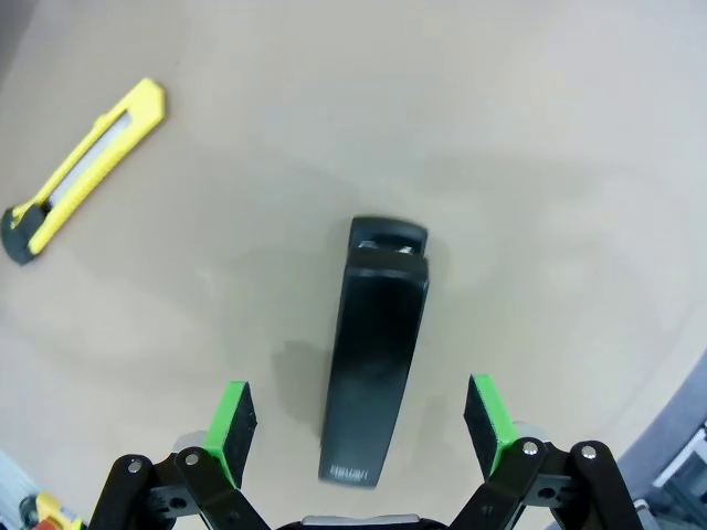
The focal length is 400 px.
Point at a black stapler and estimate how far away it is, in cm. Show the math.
Pixel: (376, 332)
Opposite edges: (334, 346), (412, 358)
Size in pixels = √((412 - 334)² + (358 - 346)²) = 79 px
Physical size ≈ 2.7 cm
Distance = focal length × physical size / size in pixels = 400 × 2.7 / 79 = 13.7 cm
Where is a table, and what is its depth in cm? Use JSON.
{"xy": [552, 166], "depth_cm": 15.9}
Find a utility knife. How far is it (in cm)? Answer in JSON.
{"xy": [83, 182], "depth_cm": 16.9}
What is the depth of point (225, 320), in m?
0.188
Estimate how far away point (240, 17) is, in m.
0.151
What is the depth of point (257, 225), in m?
0.175
